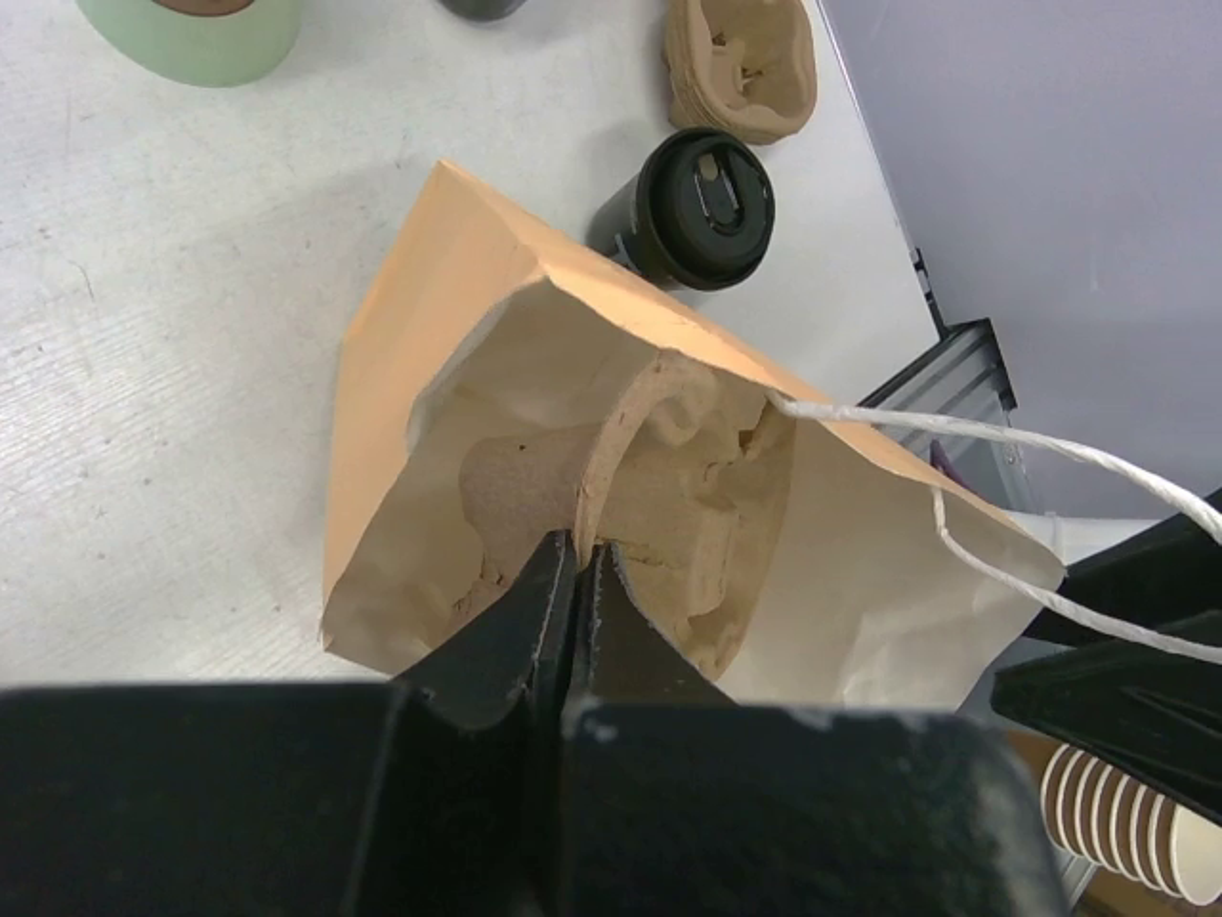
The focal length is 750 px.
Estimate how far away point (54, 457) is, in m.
0.34
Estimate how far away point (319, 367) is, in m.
0.40
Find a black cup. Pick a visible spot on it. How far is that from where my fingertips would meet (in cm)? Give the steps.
Where the fingertips would meet: pixel (581, 553), depth ≈ 14.9 cm
Black cup: pixel (690, 224), depth ≈ 39.8 cm
Forward = object depth - fingertip depth = 39.8 - 14.9 = 24.9 cm
Right of the fingertips ≈ 4.9 cm
Down from the fingertips ≈ -14.6 cm
Distance = √(forward² + right² + down²) = √(24.9² + 4.9² + (-14.6)²) = 29.3 cm
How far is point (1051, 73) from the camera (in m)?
0.55
